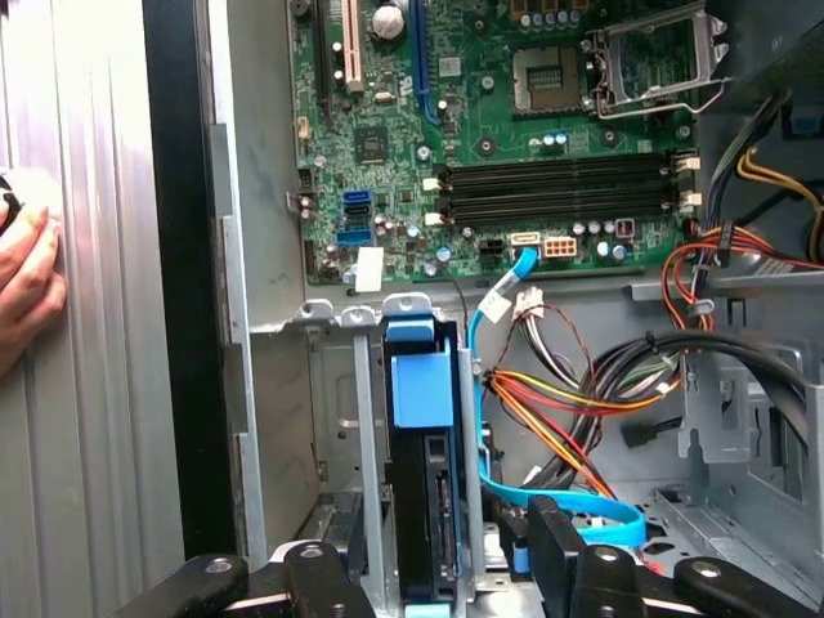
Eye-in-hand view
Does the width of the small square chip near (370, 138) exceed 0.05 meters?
no
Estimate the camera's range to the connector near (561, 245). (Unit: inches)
Around 12.2 inches.
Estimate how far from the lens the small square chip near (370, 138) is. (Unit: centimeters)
Depth: 32.3 centimeters.
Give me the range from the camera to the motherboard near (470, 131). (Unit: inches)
About 12.6 inches.
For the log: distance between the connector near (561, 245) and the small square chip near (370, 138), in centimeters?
Close to 13.8 centimeters.
